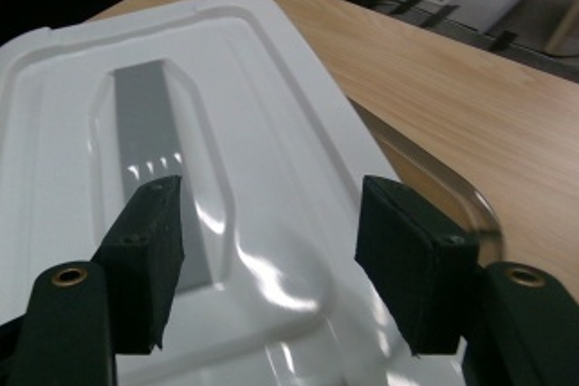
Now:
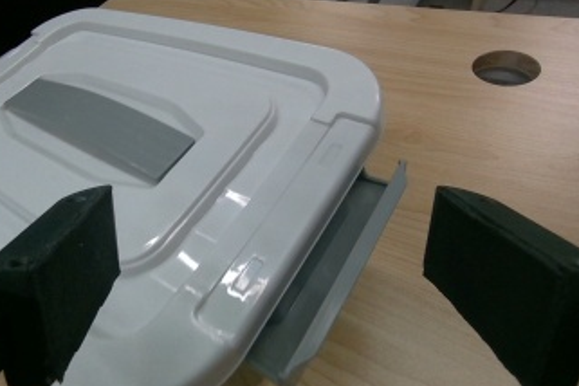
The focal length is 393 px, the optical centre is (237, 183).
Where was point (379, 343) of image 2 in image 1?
out of view
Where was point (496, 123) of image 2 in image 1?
out of view
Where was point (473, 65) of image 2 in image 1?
out of view
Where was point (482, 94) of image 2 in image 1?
out of view
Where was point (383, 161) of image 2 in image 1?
hidden
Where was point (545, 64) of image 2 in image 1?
out of view
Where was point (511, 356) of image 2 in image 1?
on the gripper
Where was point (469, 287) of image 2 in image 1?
on the gripper
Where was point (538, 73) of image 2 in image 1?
out of view
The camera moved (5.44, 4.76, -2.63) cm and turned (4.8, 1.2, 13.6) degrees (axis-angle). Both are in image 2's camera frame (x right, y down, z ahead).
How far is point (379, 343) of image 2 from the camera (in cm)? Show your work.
Same point in image 1: out of view, so can't triangulate
Estimated depth ≈ 21.9 cm
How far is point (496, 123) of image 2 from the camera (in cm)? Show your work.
Same point in image 1: out of view, so can't triangulate
Estimated depth ≈ 29.8 cm
